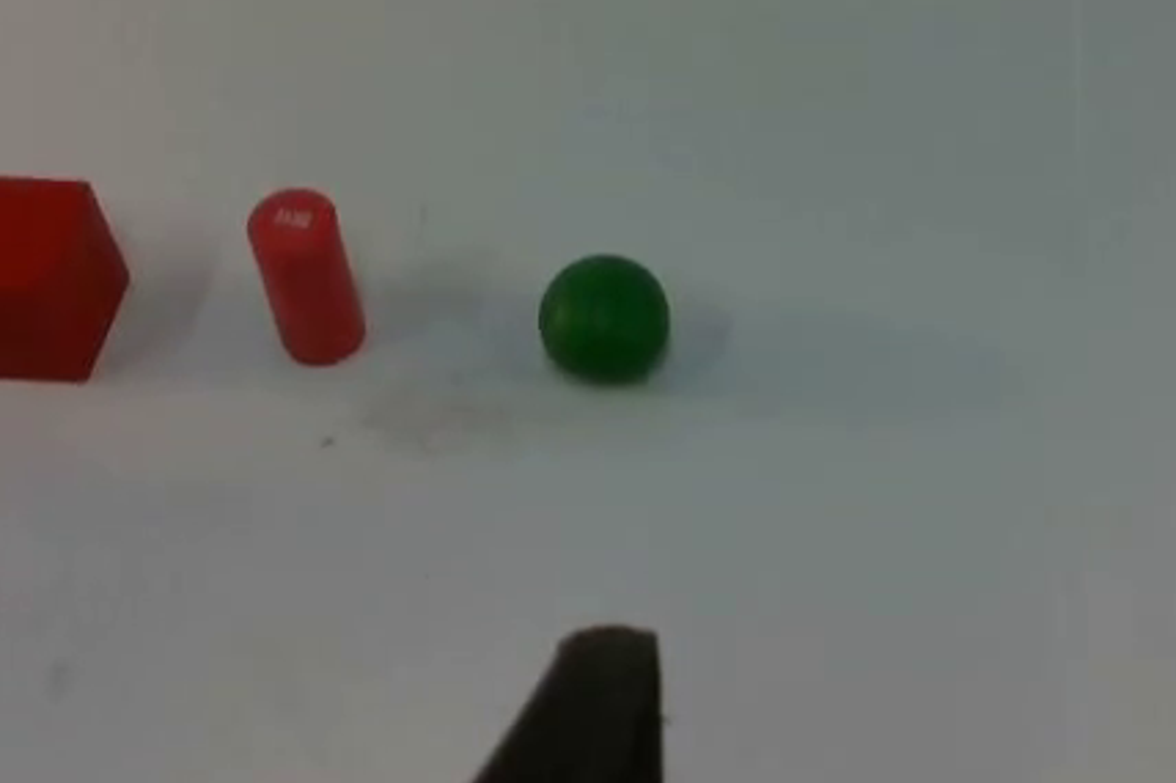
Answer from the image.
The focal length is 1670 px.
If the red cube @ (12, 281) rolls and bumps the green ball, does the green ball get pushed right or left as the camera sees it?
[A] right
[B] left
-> A
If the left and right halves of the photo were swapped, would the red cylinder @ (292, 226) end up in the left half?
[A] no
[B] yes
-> A
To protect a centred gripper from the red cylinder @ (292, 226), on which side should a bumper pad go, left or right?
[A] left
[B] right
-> A
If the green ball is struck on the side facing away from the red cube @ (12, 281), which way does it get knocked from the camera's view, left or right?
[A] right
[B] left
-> B
